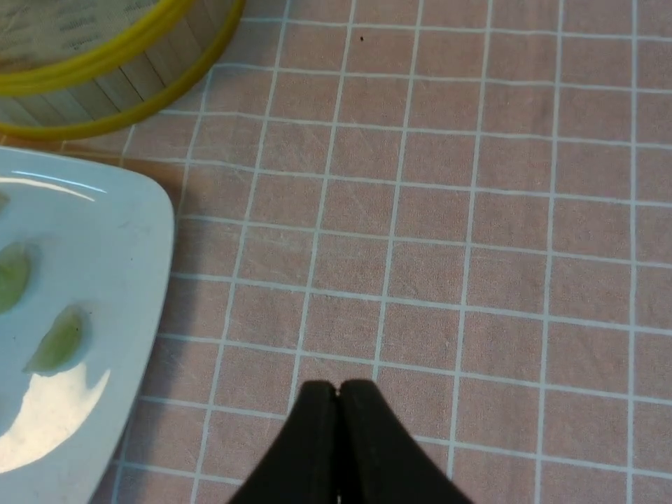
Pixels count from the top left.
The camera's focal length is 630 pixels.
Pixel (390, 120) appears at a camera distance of 43.0 cm.
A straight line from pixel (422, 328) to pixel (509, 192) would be 10.4 cm long.
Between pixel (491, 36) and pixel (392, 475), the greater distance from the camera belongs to pixel (491, 36).
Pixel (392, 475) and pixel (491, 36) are 41.4 cm apart.
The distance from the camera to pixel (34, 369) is 39.4 cm.
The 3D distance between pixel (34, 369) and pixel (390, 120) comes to 28.1 cm.
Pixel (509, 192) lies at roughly 40.6 cm from the camera.
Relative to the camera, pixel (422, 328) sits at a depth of 38.4 cm.
